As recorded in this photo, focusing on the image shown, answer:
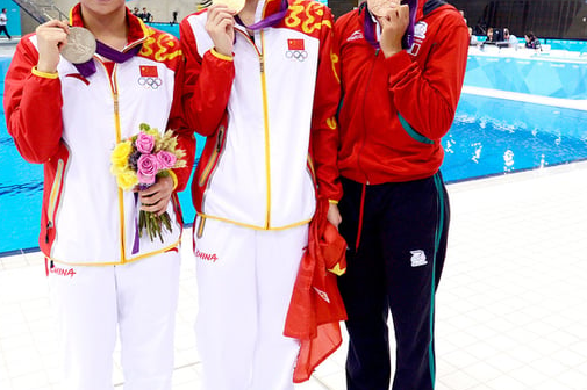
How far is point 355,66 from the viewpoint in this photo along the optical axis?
1698 mm

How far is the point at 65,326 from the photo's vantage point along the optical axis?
1.49 metres

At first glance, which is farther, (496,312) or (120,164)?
(496,312)

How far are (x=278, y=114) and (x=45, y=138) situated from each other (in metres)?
0.60

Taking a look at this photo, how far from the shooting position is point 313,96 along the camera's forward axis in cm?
170

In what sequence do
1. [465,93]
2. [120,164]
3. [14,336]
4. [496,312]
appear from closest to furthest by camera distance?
[120,164] < [14,336] < [496,312] < [465,93]

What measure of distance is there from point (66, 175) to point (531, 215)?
3.71m

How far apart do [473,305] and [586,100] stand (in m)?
8.56

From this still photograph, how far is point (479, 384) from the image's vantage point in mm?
2371

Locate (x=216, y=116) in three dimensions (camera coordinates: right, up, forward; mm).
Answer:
(-199, 202, 1582)

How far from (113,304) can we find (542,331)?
201cm

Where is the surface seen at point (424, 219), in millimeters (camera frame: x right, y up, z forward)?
(353, -69, 1735)

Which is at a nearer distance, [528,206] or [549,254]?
[549,254]

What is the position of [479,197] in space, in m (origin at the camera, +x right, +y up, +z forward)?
(1.38, -0.03, 4.85)

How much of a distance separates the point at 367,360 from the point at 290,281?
16.1 inches

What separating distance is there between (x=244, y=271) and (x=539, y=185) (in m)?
4.16

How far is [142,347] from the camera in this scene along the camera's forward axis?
157 cm

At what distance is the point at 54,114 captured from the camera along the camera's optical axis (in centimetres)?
134

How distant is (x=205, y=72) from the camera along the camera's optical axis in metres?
1.52

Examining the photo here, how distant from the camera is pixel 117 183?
4.76ft

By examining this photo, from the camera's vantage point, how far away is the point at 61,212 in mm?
1466

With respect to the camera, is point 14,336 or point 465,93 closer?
point 14,336

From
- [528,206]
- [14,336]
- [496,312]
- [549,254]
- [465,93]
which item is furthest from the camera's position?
[465,93]
